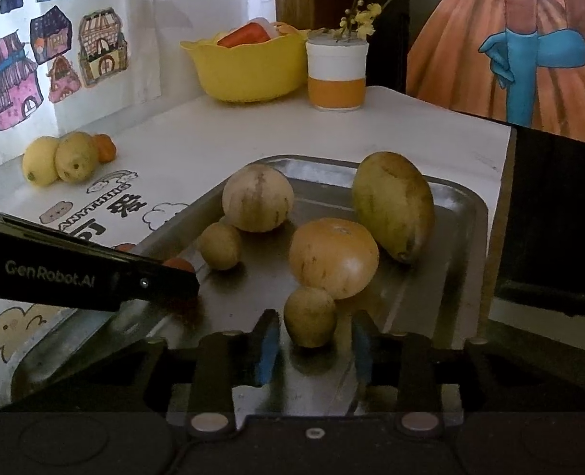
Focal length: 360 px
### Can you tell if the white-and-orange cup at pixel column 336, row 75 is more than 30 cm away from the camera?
Yes

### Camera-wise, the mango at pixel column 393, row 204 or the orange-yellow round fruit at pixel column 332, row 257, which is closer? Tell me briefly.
The orange-yellow round fruit is the nearer one.

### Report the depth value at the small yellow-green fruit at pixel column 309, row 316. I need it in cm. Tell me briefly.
The small yellow-green fruit at pixel column 309, row 316 sits about 15.2 cm away.

